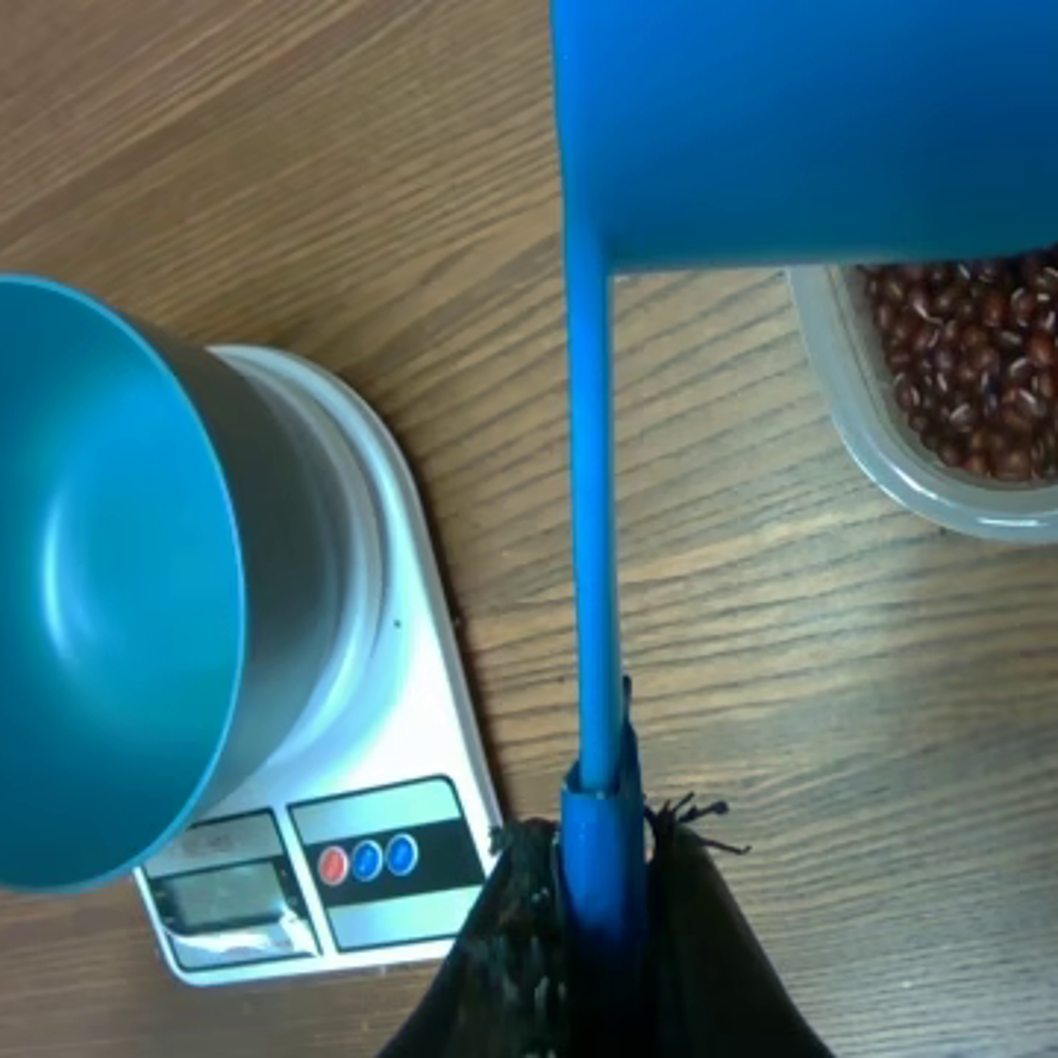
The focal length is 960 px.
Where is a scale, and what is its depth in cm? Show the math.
Position in the image: (321, 880)
Opposite edges: (299, 975), (380, 422)
Size in the image = √((380 - 299)² + (975 - 422)²) = 559 px
Real size ≈ 19.8 cm
Distance = focal length · real size / size in the image = 960 · 19.8 / 559 = 34.0 cm
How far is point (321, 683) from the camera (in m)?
0.29
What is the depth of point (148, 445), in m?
0.31
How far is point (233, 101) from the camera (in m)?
0.35
